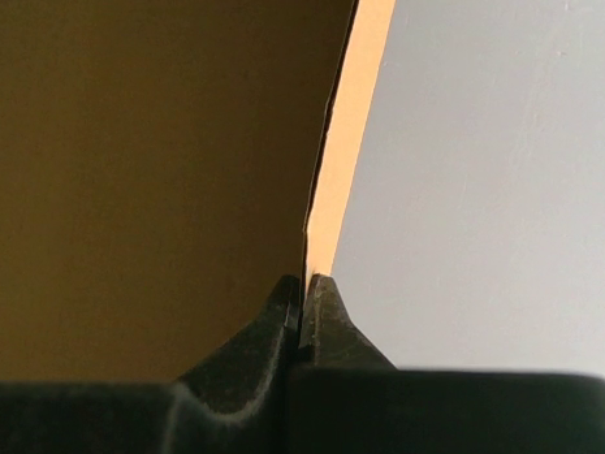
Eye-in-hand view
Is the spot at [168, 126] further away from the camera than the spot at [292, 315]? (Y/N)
Y
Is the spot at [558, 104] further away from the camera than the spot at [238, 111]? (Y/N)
Y
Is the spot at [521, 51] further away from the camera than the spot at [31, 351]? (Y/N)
Y
